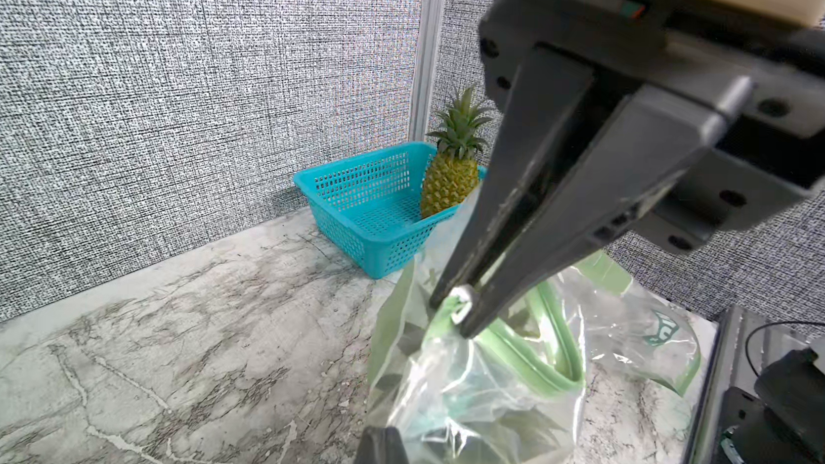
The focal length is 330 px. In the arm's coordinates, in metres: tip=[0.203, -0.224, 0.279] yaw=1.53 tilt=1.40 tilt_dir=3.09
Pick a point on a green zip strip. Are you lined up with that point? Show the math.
Green zip strip: pixel (537, 372)
Where the gripper would land if lowered vertically: below the image
Offset right in the image ≈ 0.060 m
Offset up in the image ≈ 0.027 m
Image right, in the arm's axes = (cos(yaw), sin(yaw)) = (cos(1.53), sin(1.53)) = (0.041, 0.999)
Image up, in the arm's axes = (-sin(yaw), cos(yaw)) = (-0.999, 0.041)
Move = offset right · image right + offset up · image up = 0.060 · (0.041, 0.999) + 0.027 · (-0.999, 0.041) = (-0.025, 0.061) m
Goal = tip + move = (0.203, -0.224) + (-0.025, 0.061) = (0.178, -0.163) m
Length of the move = √((-0.025)² + 0.061²) = 0.066 m
Lined up (within 0.02 m)? 0.066 ≥ 0.02, so no
